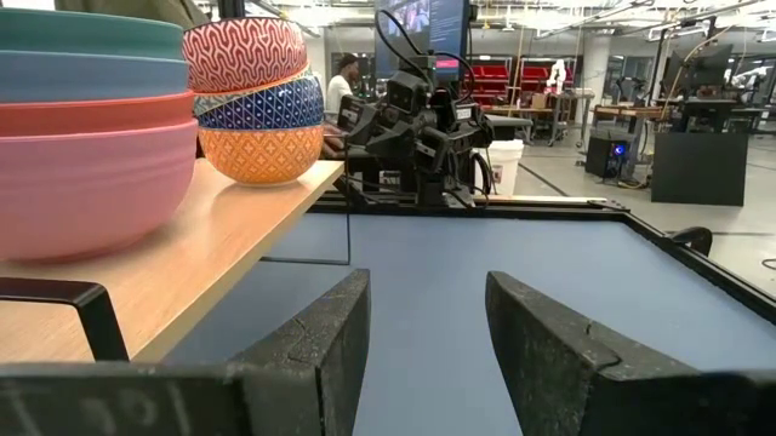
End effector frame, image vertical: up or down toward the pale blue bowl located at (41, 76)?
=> up
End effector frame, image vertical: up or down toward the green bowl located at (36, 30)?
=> up
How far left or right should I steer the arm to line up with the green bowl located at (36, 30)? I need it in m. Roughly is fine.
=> left: 0.17
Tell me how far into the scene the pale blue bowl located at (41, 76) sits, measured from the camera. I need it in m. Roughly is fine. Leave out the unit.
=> 0.17
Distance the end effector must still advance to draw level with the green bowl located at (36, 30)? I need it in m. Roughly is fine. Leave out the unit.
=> 0.10
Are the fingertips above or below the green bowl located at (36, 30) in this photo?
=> below
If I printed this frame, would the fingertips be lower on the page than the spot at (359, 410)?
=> no
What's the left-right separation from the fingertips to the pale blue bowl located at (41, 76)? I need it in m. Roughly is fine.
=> left: 0.17
